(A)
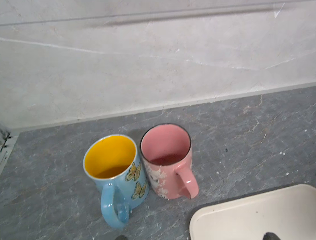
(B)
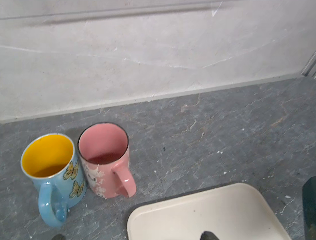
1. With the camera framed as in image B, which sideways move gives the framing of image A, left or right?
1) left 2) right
1)
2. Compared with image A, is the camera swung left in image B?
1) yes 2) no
2)
